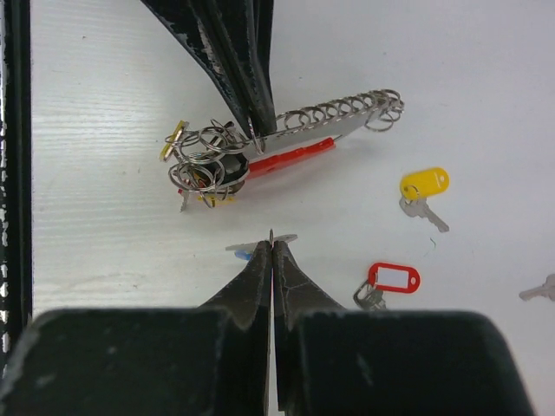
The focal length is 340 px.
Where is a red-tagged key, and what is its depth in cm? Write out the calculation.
Pixel: (390, 277)
Edge pixels: (392, 291), (396, 265)
Span in the image = √((396 - 392)² + (291 - 265)²) = 26 px
True span ≈ 2.2 cm
Depth = focal length × true span / span in the image = 340 × 2.2 / 26 = 28.8 cm
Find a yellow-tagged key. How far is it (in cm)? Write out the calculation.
Pixel: (428, 182)
Edge pixels: (421, 170), (428, 196)
Span in the image = √((428 - 421)² + (196 - 170)²) = 27 px
True span ≈ 2.2 cm
Depth = focal length × true span / span in the image = 340 × 2.2 / 27 = 27.7 cm
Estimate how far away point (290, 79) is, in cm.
26.8
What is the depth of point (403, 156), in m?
0.288
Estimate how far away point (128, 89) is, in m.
0.241
